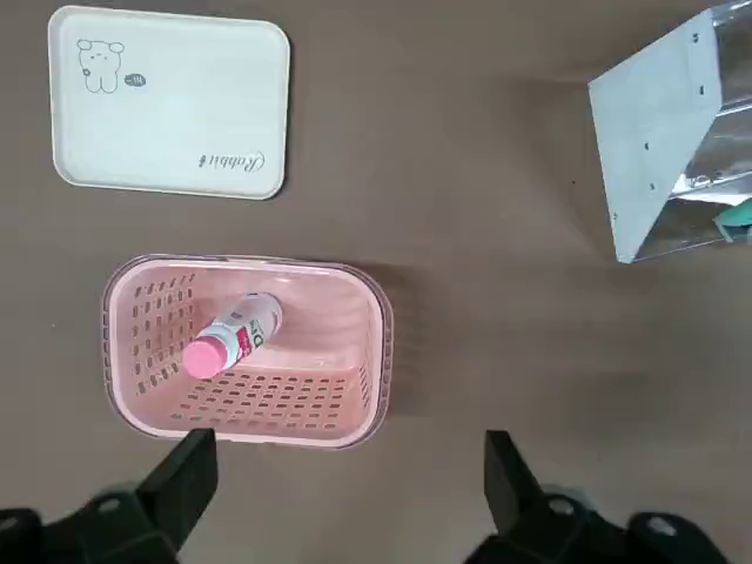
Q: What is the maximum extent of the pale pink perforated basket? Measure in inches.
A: Roughly 11.8 inches
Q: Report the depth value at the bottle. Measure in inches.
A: Roughly 18.9 inches
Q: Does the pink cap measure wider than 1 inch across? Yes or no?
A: Yes
